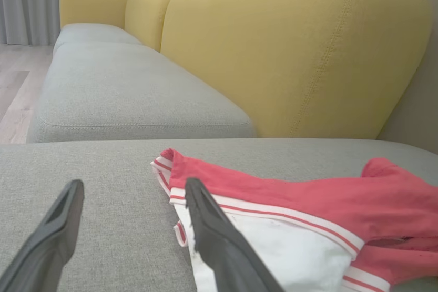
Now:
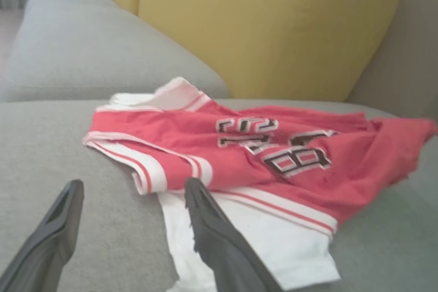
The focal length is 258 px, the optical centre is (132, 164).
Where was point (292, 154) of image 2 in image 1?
moved
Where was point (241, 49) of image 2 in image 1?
[266, 87]
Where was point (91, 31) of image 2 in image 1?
[118, 70]
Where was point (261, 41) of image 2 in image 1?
[287, 79]
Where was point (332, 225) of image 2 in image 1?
[385, 290]
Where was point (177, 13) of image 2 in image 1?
[200, 51]
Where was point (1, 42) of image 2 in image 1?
[30, 76]
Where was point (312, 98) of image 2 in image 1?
[343, 135]
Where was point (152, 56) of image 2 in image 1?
[177, 94]
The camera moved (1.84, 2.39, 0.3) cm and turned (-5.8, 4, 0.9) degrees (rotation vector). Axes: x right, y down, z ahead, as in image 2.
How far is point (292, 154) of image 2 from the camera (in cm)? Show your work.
Same point in image 1: it moved, so can't triangulate
Depth by eye ≈ 24.1 cm
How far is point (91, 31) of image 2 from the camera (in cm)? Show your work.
Same point in image 1: (118, 70)
Lens distortion: small
With the camera's turn undone = (118, 70) rotated by (5.8, -4, -0.9) degrees = (97, 39)
Disparity in y = 39 - 31 = 8 px, too small to triangulate
Depth by eye ≈ 78.5 cm
